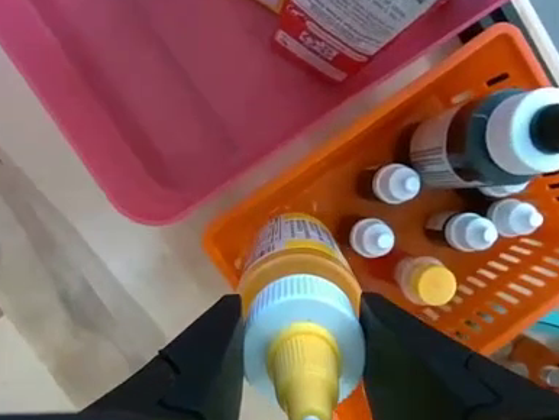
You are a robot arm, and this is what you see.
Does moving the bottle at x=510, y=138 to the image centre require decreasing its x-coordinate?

yes

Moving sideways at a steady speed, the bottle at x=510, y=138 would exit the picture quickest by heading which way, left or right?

right

